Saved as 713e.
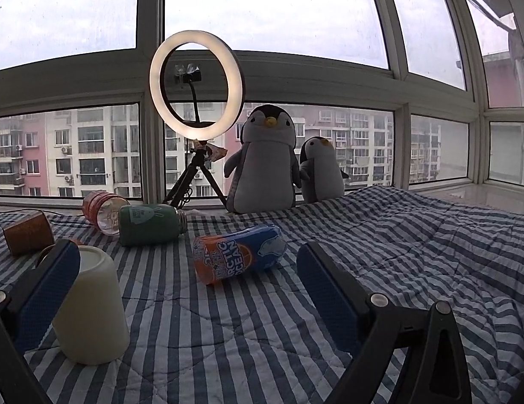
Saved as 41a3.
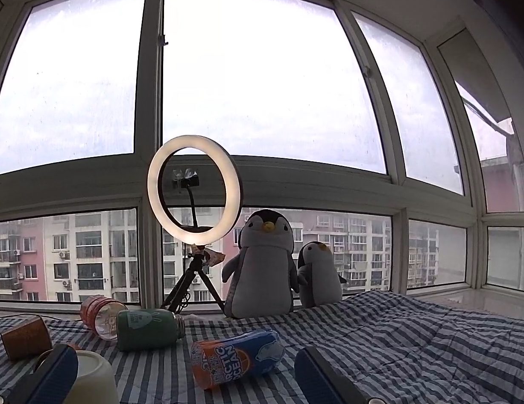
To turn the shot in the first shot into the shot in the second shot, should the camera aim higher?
yes
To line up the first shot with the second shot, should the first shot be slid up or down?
down
